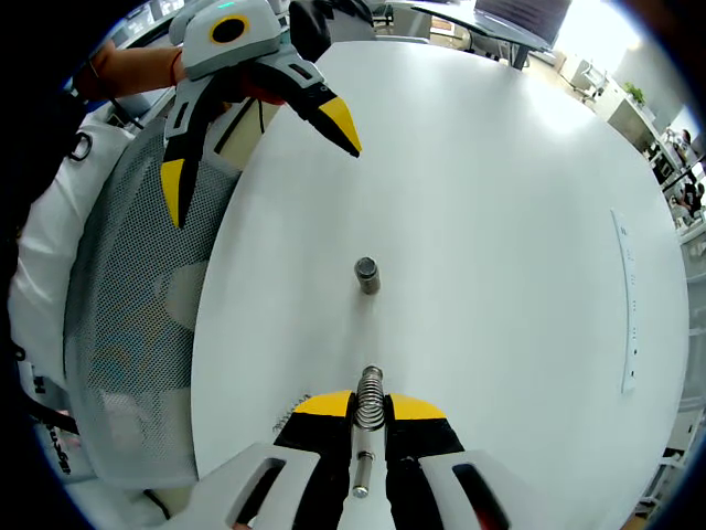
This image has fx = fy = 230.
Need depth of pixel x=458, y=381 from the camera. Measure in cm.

Seen from the camera, pixel x=458, y=381 lies at a depth of 17.9 centimetres.

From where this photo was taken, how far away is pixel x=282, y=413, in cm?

In this image, the depth of pixel x=282, y=413 is roughly 18.1 centimetres.

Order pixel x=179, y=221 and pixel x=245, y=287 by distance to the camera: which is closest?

Between pixel x=245, y=287 and pixel x=179, y=221, the nearer to the camera turns out to be pixel x=179, y=221.

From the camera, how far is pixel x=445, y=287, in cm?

Measured from the camera, pixel x=445, y=287 is 19.8 centimetres away.

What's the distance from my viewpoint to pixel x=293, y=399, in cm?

The estimated depth of pixel x=293, y=399 from the camera is 18.4 centimetres.

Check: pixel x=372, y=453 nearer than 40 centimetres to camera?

yes

